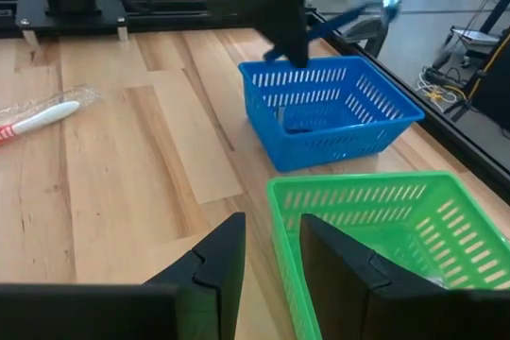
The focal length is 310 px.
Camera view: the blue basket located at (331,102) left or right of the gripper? right
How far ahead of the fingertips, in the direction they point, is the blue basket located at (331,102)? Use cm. 27.8
